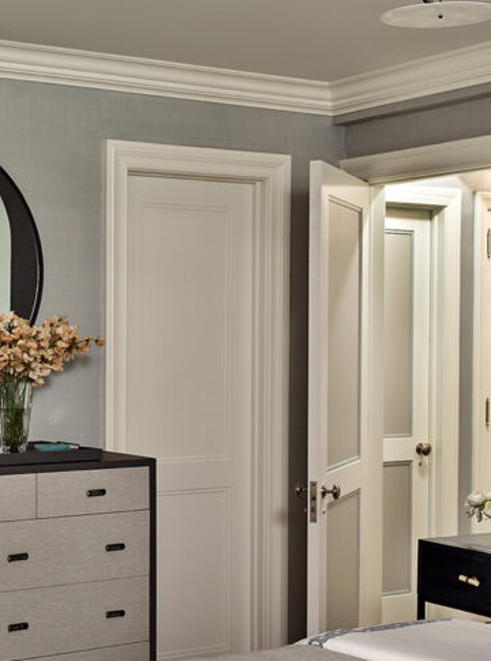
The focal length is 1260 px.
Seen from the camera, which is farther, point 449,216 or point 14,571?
point 449,216

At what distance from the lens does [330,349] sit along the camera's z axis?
193 inches

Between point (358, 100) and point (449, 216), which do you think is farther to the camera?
point (449, 216)

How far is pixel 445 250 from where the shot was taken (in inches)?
246

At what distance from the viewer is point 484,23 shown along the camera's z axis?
424cm

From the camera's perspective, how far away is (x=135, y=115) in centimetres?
493

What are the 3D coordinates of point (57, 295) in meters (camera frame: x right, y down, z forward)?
(-0.71, -0.13, 4.73)

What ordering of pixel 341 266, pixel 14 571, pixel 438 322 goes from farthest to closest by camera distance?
pixel 438 322 → pixel 341 266 → pixel 14 571

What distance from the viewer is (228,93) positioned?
511 cm

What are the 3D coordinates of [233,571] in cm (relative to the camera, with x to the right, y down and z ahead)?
(-5, 102, 533)

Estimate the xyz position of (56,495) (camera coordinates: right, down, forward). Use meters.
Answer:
(-0.64, 0.56, 4.24)

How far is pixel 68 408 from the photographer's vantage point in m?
4.75

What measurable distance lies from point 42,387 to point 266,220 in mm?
1236

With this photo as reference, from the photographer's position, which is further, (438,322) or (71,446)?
(438,322)

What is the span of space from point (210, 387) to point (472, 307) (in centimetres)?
164

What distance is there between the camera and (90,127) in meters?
4.81

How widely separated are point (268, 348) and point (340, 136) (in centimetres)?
99

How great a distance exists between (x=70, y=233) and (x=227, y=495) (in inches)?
52.5

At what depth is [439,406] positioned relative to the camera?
627 centimetres

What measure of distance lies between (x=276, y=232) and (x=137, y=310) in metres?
0.69

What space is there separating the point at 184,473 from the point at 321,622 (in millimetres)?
889

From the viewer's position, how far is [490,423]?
6.35 meters

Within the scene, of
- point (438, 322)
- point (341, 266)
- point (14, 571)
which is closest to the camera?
point (14, 571)
